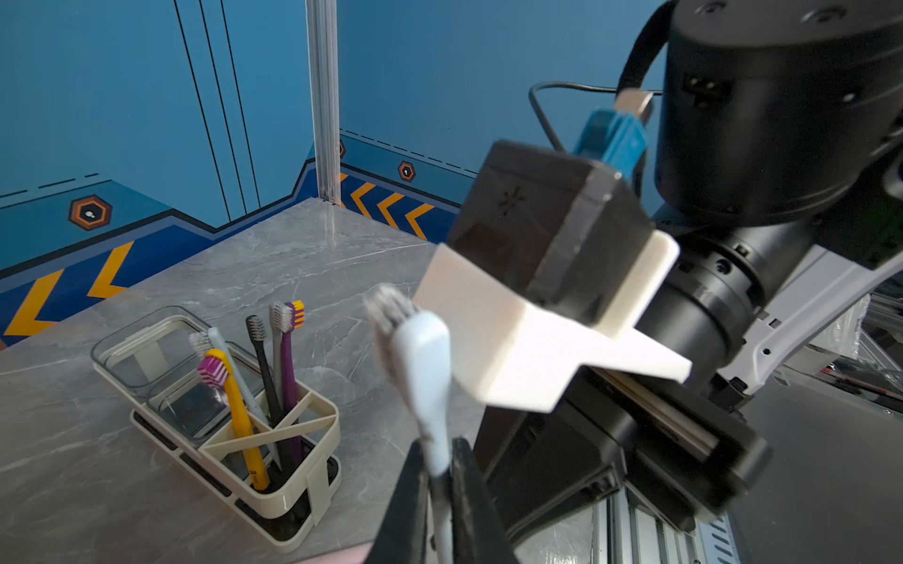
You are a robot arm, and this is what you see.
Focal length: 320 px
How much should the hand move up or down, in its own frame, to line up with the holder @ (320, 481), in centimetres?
18.4 cm down

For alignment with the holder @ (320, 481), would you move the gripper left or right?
left

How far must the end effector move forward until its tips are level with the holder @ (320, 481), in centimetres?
10.7 cm

